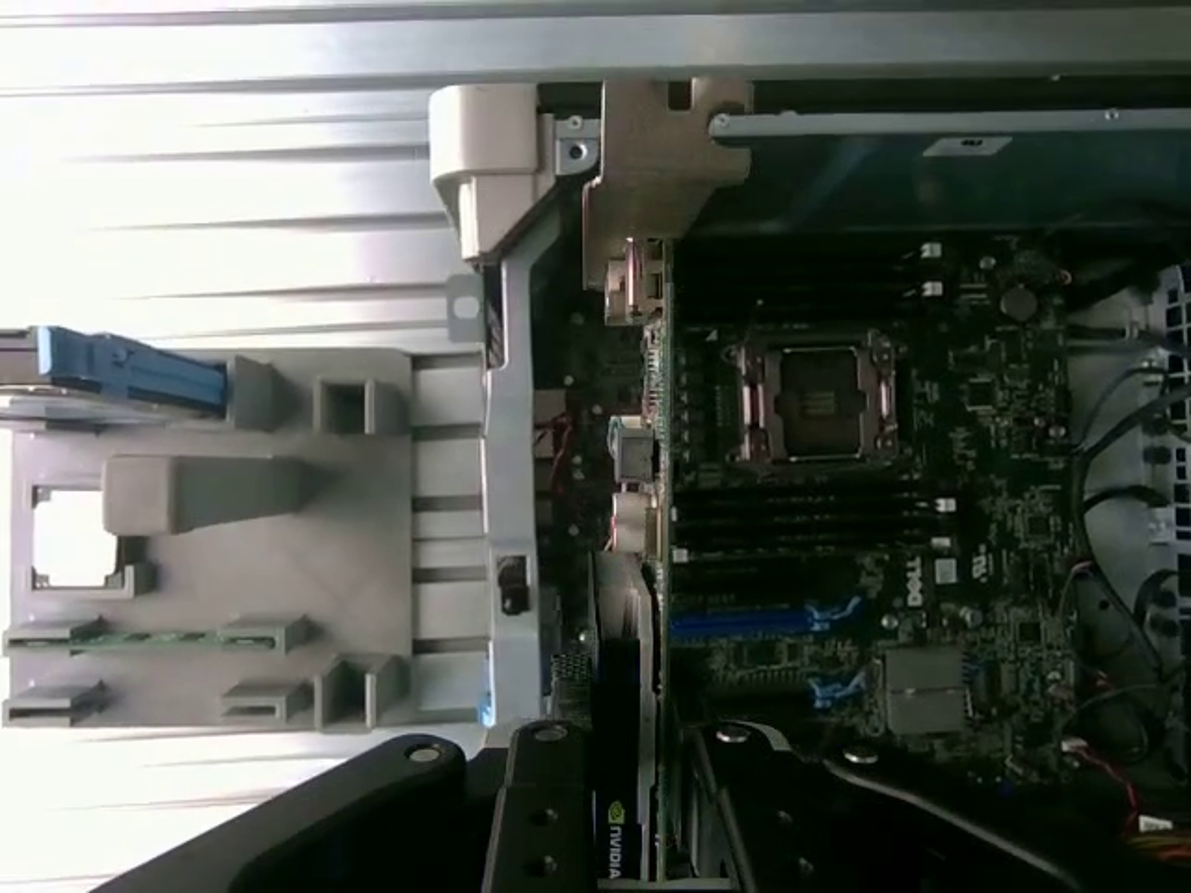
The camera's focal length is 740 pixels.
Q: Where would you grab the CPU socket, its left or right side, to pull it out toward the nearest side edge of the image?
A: Right
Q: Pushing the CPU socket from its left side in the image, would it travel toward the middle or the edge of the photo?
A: The edge
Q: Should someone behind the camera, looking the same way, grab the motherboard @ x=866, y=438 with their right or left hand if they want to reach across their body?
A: Left
